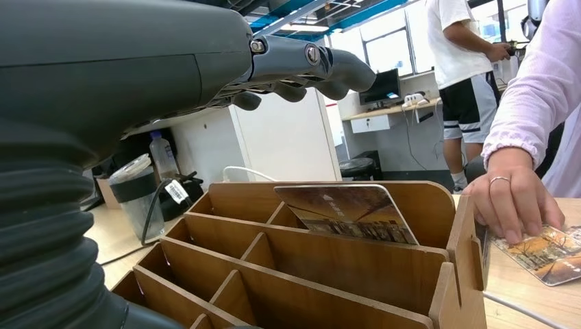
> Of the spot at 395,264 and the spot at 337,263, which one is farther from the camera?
the spot at 337,263
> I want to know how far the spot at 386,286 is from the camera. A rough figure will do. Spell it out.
thirteen centimetres
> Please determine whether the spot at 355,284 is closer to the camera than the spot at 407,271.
no
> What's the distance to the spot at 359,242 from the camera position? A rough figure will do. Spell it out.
thirteen centimetres
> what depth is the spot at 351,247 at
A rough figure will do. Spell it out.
fourteen centimetres
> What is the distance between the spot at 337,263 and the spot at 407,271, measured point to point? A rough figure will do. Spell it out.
three centimetres
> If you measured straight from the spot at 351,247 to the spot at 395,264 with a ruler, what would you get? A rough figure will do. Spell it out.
two centimetres
